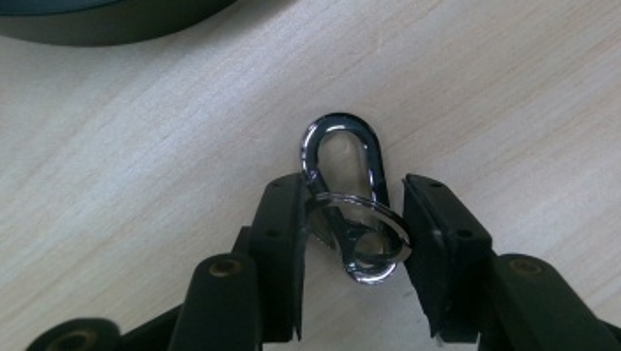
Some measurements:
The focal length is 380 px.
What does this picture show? It shows a robot gripper's black fingers around a metal clip and ring on a light wood-grain surface.
How far does the shiny metal carabiner clip near (344, 171) lie from the point of view of this shot? Use millimeters. 93
From the camera, how far is the point near (104, 23)? Use millimeters. 86
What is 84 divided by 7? It is 12.
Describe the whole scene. Two black gripper fingers reach in from the bottom of the view, on either side of a shiny metal carabiner clip with a ring attached. The clip lies on a pale, wood-grained surface. Part of a dark, rounded object is visible in the top left corner.
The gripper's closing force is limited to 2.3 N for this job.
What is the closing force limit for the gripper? The closing force limit is 2.3 N.
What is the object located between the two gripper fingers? It is a shiny metal carabiner clip with a ring attached.
